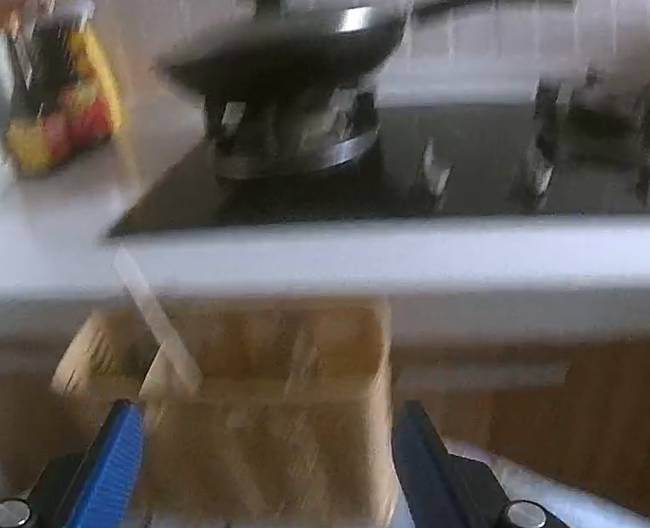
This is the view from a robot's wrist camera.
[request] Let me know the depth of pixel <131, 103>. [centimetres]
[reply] 92.8 centimetres
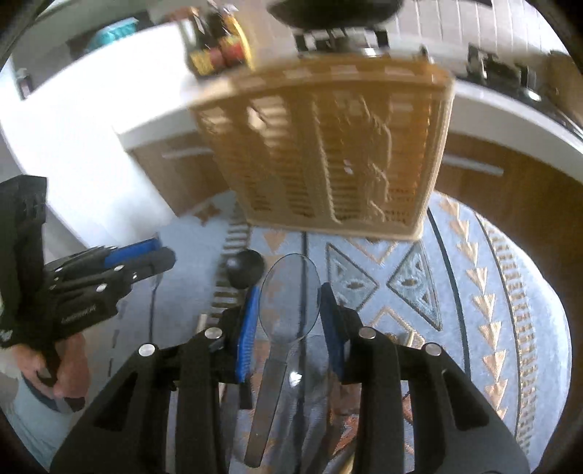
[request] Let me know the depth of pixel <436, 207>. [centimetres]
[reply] 20.7 centimetres
